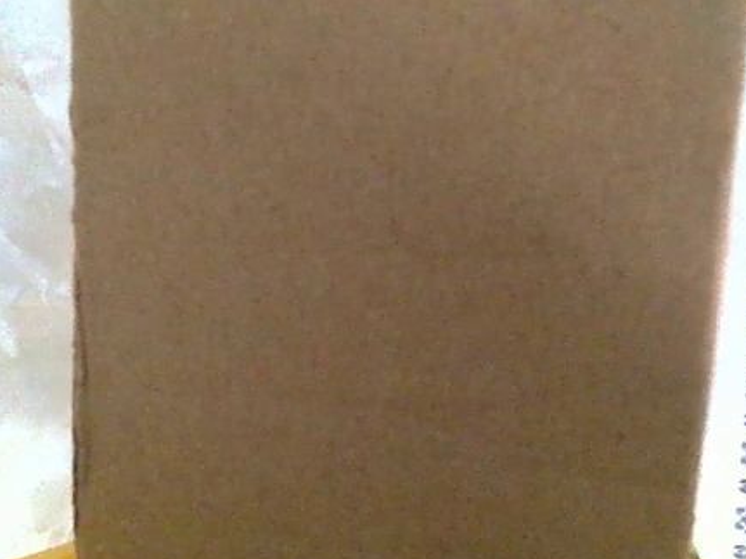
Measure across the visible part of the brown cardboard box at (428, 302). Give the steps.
Real span: about 4.8 cm
Endpoints: (78, 302), (713, 302)
Span in the image = 713 - 78 = 635 px
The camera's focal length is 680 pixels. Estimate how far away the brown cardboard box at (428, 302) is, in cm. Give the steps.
Distance = focal length * real span / span in the image = 680 * 4.8 / 635 = 5.1 cm
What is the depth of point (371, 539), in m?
0.055
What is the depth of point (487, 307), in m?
0.051
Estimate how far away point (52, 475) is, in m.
0.264
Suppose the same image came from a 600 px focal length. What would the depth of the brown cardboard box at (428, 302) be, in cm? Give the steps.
Distance = focal length * real span / span in the image = 600 * 4.8 / 635 = 4.5 cm
